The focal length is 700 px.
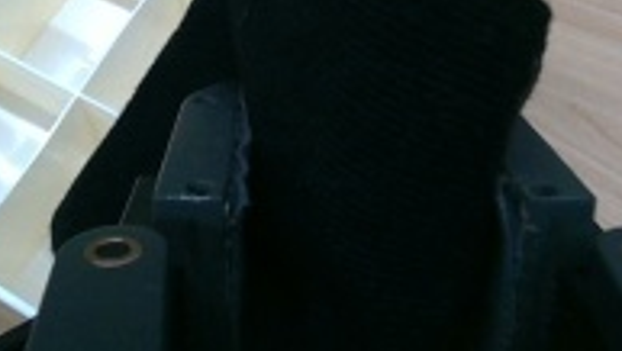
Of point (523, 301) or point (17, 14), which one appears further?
point (17, 14)

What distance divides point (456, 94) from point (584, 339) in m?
0.027

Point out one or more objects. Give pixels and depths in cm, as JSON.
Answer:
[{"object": "black cloth", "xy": [372, 107], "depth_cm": 7.5}]

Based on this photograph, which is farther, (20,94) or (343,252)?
(20,94)

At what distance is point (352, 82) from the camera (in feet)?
0.248

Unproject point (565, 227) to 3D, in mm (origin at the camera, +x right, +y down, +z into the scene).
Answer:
(26, 5, 75)

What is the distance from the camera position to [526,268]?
0.076m

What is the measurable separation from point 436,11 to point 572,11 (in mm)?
268

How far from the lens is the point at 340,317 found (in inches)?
3.29

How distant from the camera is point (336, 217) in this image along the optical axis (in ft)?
0.263

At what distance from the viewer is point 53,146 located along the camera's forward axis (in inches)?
9.36

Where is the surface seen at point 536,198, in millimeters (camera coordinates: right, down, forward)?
(23, 2, 74)

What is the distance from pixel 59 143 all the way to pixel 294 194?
18.1 cm

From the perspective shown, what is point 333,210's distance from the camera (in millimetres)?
80

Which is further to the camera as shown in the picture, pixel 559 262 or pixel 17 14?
pixel 17 14

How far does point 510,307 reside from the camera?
3.06 inches

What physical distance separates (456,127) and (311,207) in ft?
0.064

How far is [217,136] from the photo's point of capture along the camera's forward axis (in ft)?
0.281
